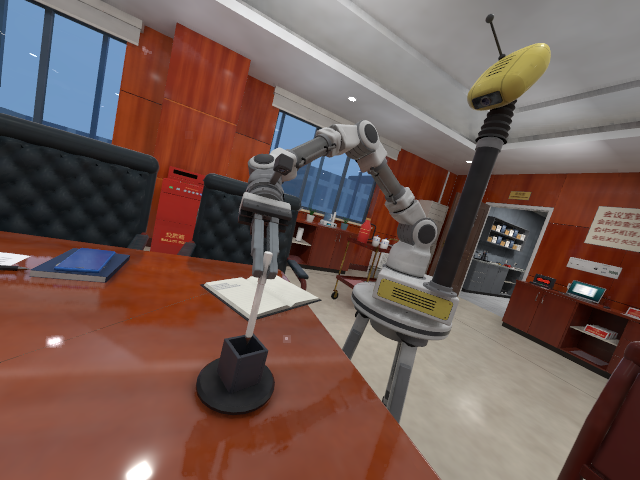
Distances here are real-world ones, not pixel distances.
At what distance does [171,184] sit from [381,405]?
3.060 meters

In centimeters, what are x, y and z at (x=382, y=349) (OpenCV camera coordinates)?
(54.7, 95.9, 211.1)

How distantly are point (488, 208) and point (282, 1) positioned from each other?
481.0 centimetres

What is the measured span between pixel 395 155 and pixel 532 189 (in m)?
2.444

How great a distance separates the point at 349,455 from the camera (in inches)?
11.57

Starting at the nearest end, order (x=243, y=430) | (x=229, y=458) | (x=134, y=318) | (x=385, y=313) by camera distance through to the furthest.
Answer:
1. (x=229, y=458)
2. (x=243, y=430)
3. (x=134, y=318)
4. (x=385, y=313)

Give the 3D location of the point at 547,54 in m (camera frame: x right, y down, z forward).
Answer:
(0.508, -0.414, 0.539)

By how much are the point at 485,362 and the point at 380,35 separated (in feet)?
11.501

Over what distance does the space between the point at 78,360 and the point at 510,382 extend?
2.933 meters

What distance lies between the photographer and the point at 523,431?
1561mm

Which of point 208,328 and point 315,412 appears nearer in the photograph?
point 315,412

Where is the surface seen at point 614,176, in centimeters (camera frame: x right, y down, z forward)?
(417.7, -90.1, 341.9)

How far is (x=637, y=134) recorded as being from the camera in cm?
251.2

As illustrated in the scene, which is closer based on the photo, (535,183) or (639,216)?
(639,216)

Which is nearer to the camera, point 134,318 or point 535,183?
point 134,318

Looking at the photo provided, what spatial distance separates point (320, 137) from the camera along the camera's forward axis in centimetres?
58.5

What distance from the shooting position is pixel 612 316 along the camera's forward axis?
125.72 inches

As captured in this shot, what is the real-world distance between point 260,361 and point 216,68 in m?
3.641

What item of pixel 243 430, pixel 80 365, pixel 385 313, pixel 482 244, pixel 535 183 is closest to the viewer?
pixel 243 430

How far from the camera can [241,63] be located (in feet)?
9.940

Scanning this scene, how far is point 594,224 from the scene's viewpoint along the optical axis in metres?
3.503

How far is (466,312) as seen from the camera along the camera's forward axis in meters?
4.085

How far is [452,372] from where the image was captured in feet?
6.712
